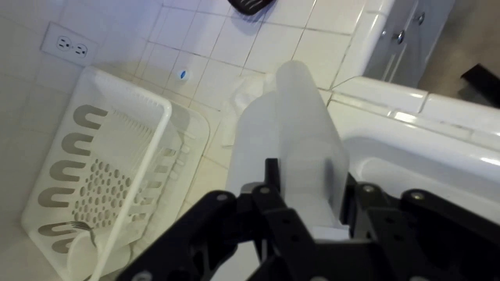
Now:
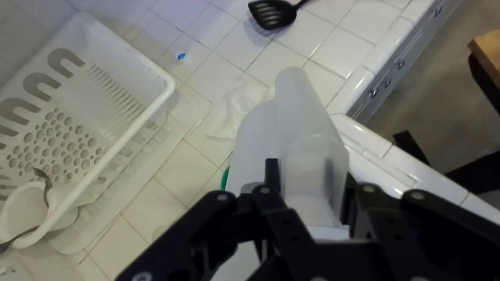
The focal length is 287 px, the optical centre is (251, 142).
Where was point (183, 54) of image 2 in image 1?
[184, 71]
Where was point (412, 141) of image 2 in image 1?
[490, 75]
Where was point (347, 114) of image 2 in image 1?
[364, 75]
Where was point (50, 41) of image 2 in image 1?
[71, 102]
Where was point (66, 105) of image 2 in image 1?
[101, 154]
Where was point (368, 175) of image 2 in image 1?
[409, 138]
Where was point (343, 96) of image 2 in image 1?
[354, 55]
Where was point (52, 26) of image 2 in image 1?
[68, 89]
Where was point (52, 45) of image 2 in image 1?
[73, 106]
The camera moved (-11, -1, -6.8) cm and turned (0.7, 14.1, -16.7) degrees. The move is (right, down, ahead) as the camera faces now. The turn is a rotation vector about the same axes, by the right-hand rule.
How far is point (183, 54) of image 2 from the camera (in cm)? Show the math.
Match in image 1: (184, 71)
Lens distortion: small
Without the rotation = (184, 71) rotated by (-0.7, -14.1, 16.7) degrees = (131, 41)
Shift in x = 131 - 183 = -52 px
Pixels from centre = 131 - 251 = -120 px
Depth = (focal length * move right - pixels from centre * move ahead) / shift = (287 * (-11) - (-120) * (-6.8)) / (-52) = (-3157 - 816) / (-52) = -3973 / (-52) = 76.4 cm
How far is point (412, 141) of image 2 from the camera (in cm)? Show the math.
Match in image 1: (490, 75)
Lens distortion: small
Without the rotation = (490, 75) rotated by (-0.7, -14.1, 16.7) degrees = (396, 140)
Shift in x = 396 - 412 = -16 px
Pixels from centre = 396 - 251 = 145 px
Depth = (focal length * move right - pixels from centre * move ahead) / shift = (287 * (-11) - 145 * (-6.8)) / (-16) = (-3157 - (-986)) / (-16) = -2171 / (-16) = 135.7 cm
